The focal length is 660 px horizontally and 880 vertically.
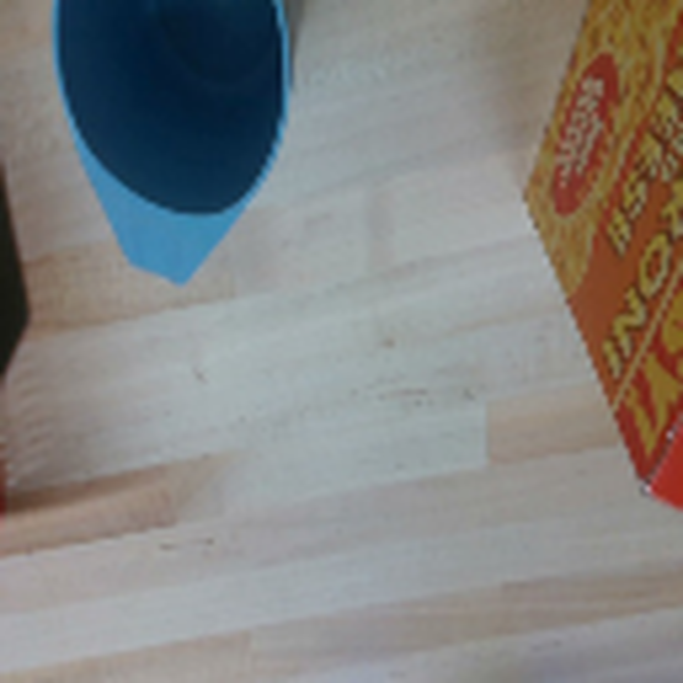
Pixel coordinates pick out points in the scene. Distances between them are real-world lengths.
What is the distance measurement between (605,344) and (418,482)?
186 mm

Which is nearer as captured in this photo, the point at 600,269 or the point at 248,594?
the point at 600,269

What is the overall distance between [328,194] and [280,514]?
16.1 cm

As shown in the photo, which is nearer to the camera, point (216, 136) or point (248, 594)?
point (216, 136)

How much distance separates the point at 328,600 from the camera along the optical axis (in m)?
0.441

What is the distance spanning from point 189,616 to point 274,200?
0.230 meters

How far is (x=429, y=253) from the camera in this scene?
13.83 inches

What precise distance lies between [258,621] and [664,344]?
32.0 cm

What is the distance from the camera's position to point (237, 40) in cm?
30.9

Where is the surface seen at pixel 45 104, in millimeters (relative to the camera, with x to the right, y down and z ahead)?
(-143, -85, 320)

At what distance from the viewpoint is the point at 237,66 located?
12.31 inches

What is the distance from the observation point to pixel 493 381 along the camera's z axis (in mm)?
381

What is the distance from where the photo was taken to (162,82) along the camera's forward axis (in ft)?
0.979

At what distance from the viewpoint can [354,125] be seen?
0.326 metres

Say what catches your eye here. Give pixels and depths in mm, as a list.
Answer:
- blue cup [173,120]: 284 mm
- orange bag [626,242]: 241 mm

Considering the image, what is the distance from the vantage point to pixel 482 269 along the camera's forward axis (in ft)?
1.165

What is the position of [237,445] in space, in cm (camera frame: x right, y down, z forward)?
(-6.3, 4.7, 39.5)
